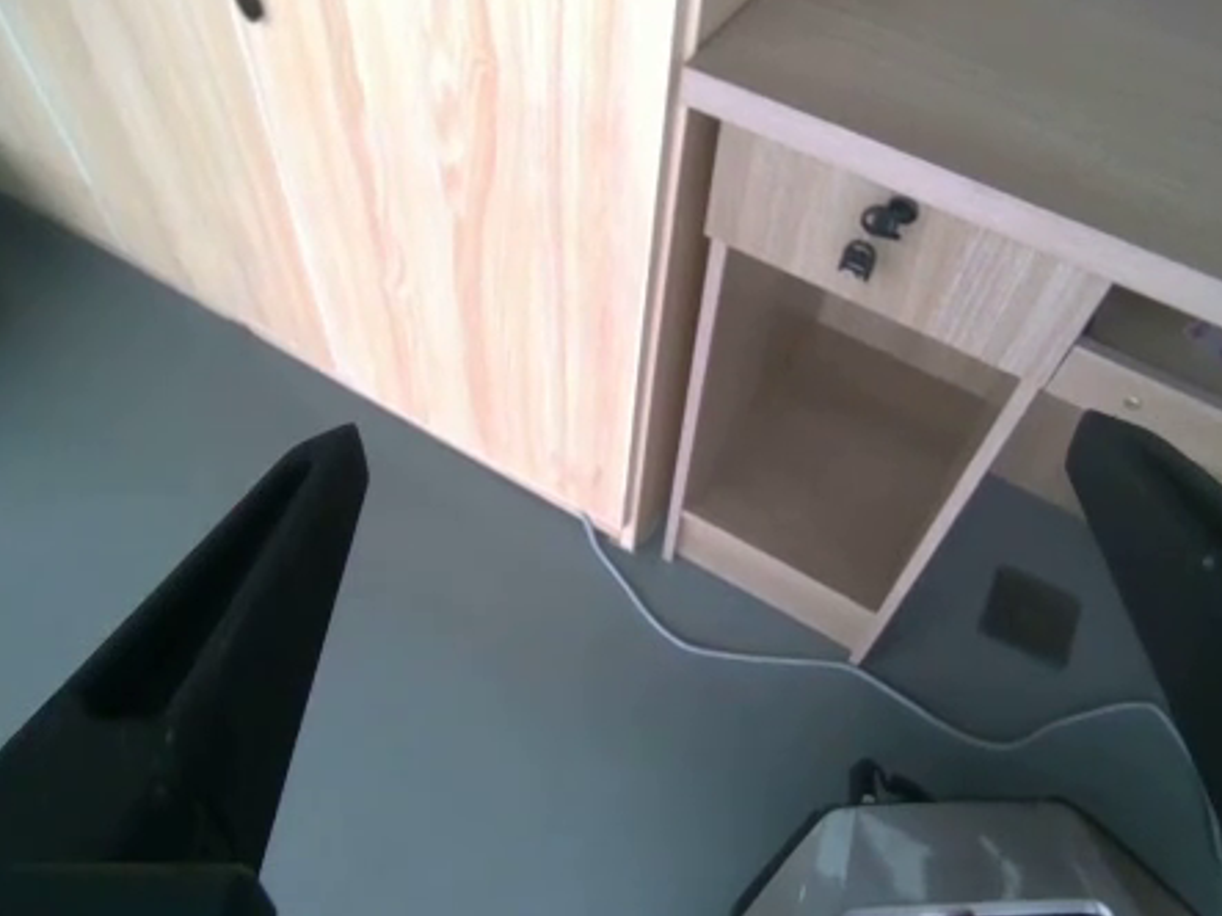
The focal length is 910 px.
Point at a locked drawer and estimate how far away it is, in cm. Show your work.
Location: (895, 255)
Endpoints: (715, 174), (1073, 334)
Size in pixels = sqrt((1073 - 715)^2 + (334 - 174)^2) = 392 px
Actual size: about 27.4 cm
Depth = focal length * actual size / size in pixels = 910 * 27.4 / 392 = 63.6 cm
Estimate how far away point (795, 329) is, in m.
1.10
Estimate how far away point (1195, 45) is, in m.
0.67
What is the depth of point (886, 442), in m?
1.14
